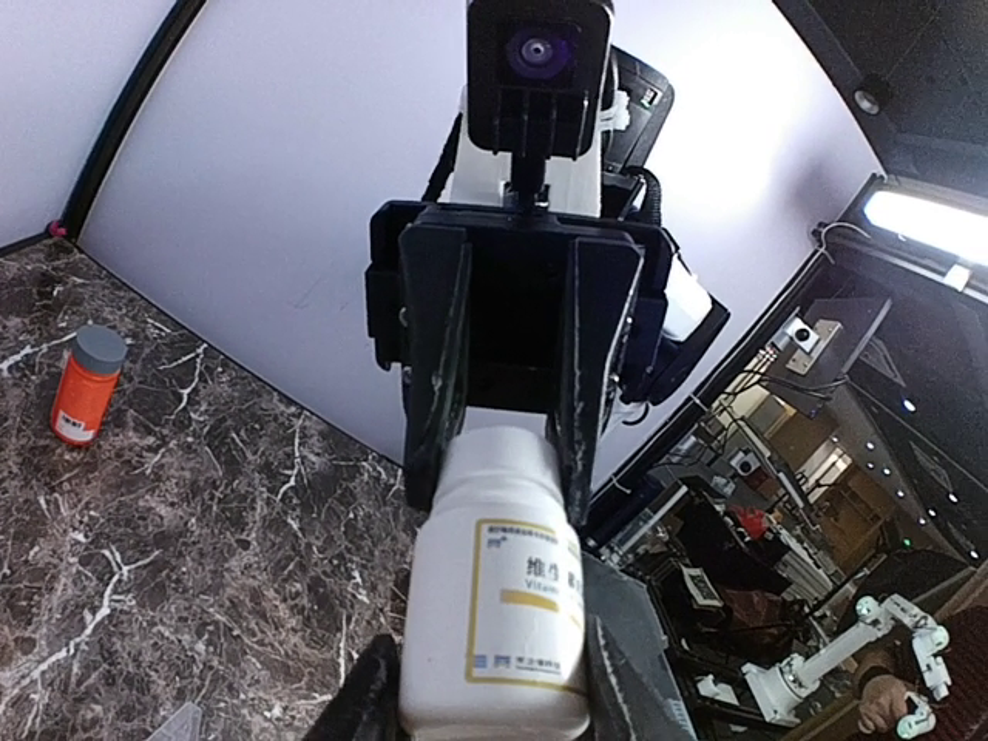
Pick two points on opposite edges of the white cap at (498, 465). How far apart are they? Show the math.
Real span ≈ 2.4 cm
Opposite edges: (443, 465), (558, 465)
Span in pixels = 558 - 443 = 115 px
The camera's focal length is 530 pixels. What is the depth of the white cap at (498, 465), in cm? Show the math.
Distance from the camera = focal length * real span / span in pixels = 530 * 2.4 / 115 = 11.1 cm
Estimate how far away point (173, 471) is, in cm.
47.4
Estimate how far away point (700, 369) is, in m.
0.849
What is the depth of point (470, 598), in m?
0.081
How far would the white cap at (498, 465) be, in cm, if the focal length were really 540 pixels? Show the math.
Distance from the camera = focal length * real span / span in pixels = 540 * 2.4 / 115 = 11.3 cm
